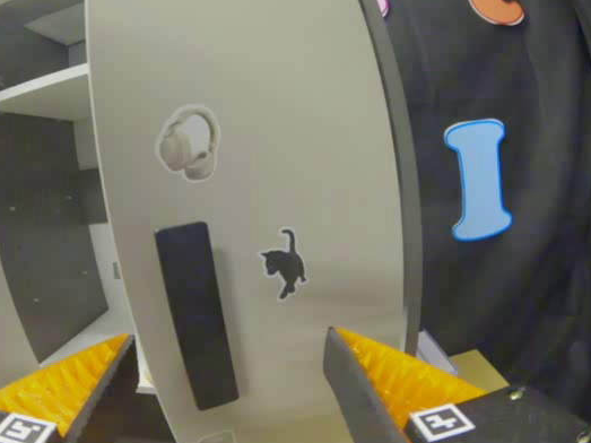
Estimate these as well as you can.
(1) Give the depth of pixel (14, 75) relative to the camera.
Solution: Pixel (14, 75) sits about 37.3 cm away.
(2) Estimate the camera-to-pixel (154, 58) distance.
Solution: I'd estimate 22.0 cm.
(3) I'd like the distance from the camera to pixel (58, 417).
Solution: Pixel (58, 417) sits about 7.2 cm away.
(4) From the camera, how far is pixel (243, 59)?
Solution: That's 25.0 cm.
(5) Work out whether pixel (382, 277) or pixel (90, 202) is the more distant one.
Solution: The farther one is pixel (90, 202).
